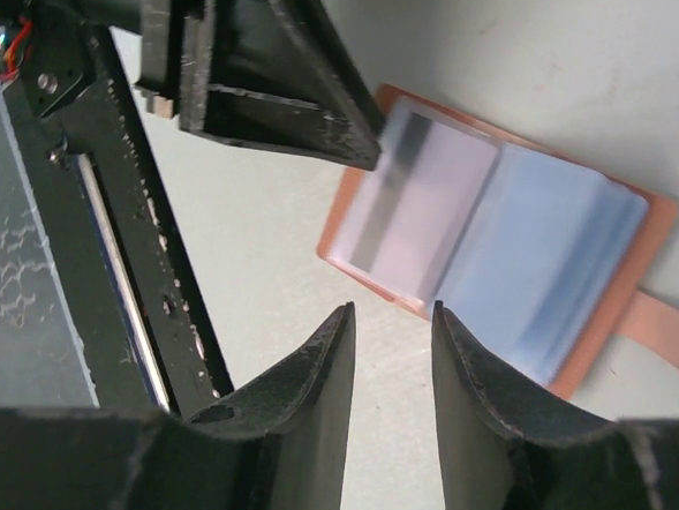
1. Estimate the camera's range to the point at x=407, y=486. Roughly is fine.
11 in
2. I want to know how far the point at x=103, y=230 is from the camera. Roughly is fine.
15 in
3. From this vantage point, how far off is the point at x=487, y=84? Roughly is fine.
9 in
